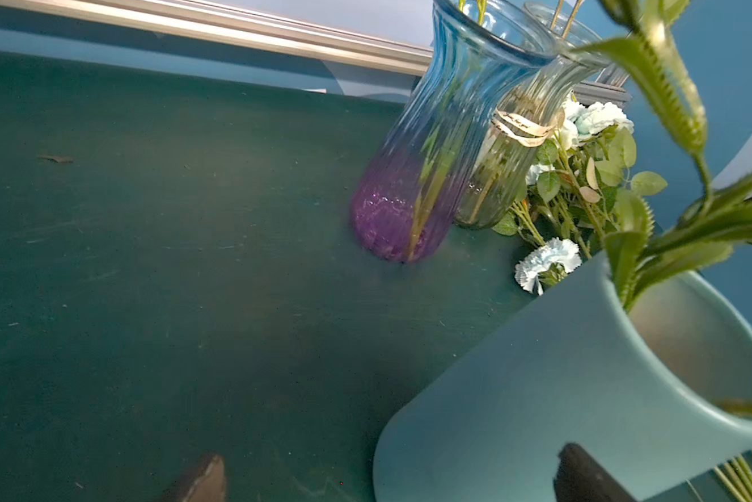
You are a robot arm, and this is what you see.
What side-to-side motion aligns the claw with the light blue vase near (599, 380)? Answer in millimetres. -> Looks like 66 mm right.
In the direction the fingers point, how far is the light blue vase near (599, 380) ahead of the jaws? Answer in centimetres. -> 2.5 cm or so.
